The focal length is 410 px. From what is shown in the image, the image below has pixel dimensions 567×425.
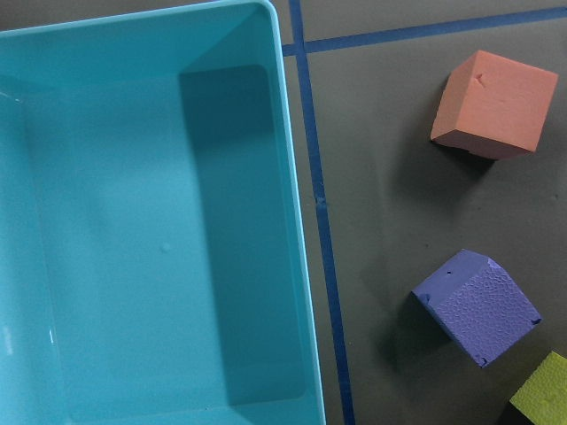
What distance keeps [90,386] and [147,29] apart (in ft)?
1.021

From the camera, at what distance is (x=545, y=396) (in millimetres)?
350

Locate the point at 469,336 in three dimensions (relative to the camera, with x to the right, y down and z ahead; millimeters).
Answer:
(143, 93, 314)

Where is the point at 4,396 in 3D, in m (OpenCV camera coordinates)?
(-0.217, 0.142, 0.317)

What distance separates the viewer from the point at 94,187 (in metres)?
0.366

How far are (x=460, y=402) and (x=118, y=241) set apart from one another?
343 millimetres

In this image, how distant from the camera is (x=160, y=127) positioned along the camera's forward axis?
362mm

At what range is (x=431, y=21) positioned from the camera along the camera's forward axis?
35.7cm

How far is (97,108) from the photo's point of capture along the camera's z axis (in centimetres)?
36.1

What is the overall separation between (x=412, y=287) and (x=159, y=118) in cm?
27.0

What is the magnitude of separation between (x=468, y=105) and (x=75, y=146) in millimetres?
327

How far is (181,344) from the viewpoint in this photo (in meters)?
0.373

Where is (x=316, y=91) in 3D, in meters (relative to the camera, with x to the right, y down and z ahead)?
(0.029, -0.108, 0.361)

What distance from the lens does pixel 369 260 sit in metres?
0.369

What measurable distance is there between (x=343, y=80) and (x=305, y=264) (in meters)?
0.181

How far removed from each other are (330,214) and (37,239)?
262mm

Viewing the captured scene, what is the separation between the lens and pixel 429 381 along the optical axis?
37.5 cm

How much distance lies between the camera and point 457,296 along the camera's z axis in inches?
12.36
